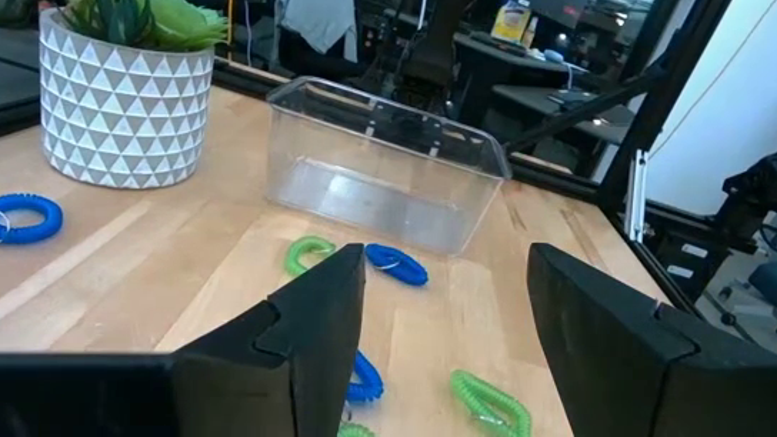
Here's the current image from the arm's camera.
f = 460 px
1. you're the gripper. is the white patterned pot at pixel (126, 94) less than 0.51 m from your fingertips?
yes
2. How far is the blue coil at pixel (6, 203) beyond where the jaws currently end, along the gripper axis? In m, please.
0.209 m
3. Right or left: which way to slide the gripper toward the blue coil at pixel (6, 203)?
left
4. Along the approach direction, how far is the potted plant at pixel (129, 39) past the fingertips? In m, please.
0.280 m
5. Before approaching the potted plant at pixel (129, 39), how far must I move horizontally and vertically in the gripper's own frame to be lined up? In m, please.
left 0.230 m, then up 0.040 m
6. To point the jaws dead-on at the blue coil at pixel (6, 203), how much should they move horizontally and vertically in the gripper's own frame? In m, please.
left 0.302 m, then down 0.070 m
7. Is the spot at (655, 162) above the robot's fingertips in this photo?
yes
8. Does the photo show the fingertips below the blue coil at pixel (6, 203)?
yes
